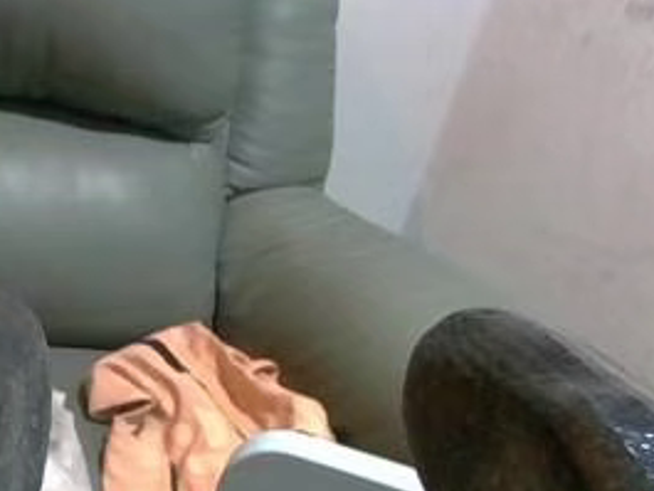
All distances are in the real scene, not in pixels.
Straight-line distance, pixel (x=571, y=457) to pixel (x=277, y=470): 52.2 cm.
In camera coordinates, pixel (x=277, y=403) has a depth of 94.7 cm.
When pixel (x=277, y=470) and pixel (x=571, y=457) are compared by distance to the camera, the closer is pixel (x=571, y=457).
Pixel (x=359, y=479) has a depth from the camera of 57.5 cm.
The camera is separated from pixel (x=233, y=386) by 97.9 cm.
From the viewpoint of this photo, pixel (x=208, y=358) is 100.7 cm away.
The distance from the camera to pixel (x=238, y=267) is 114.4 cm.
